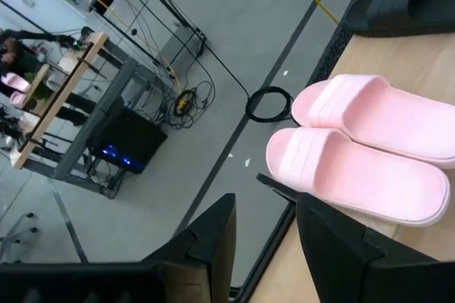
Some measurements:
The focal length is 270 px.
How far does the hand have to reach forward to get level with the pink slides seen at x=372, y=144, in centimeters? roughly 24.1 cm
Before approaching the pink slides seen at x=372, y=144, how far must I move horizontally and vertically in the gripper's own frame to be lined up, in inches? right: 6.4 in, down: 2.1 in
